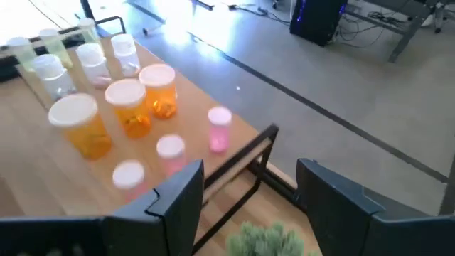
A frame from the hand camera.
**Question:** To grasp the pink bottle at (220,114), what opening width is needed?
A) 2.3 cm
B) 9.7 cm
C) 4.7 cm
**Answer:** A)

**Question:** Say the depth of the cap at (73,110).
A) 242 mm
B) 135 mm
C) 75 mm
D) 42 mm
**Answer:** A)

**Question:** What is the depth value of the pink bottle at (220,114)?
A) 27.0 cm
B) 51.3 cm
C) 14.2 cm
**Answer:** A)

